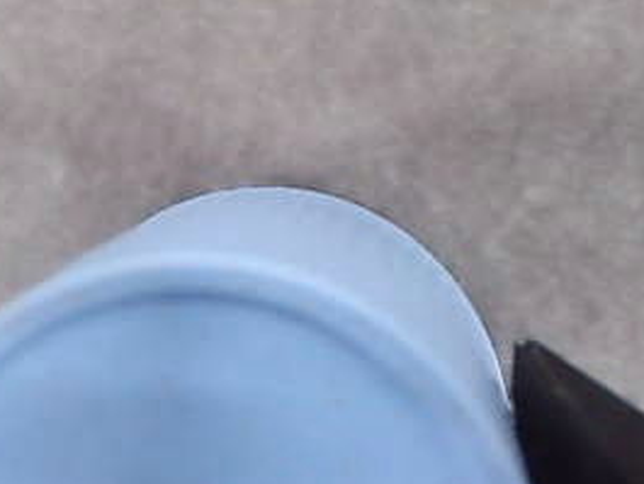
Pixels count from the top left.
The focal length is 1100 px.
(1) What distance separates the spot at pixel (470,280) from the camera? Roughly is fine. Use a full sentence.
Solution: The range from the camera to the spot at pixel (470,280) is 196 mm.
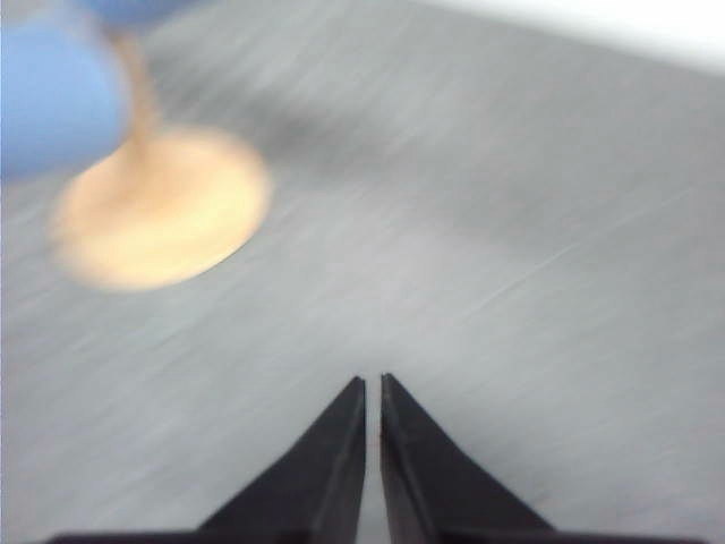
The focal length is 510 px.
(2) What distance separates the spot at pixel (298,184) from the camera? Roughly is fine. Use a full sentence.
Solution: The range from the camera to the spot at pixel (298,184) is 439 mm.
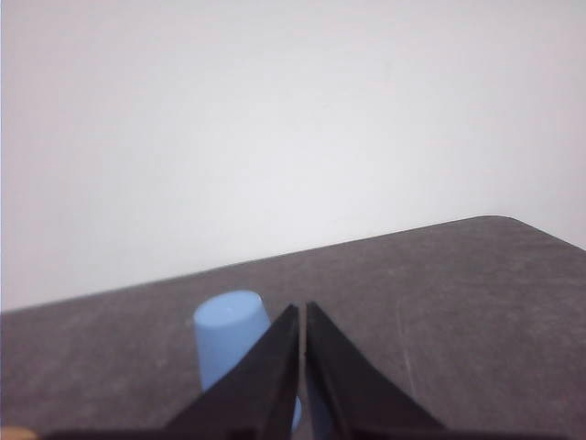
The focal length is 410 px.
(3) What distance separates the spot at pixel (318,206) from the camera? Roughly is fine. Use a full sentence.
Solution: The range from the camera to the spot at pixel (318,206) is 735 mm.
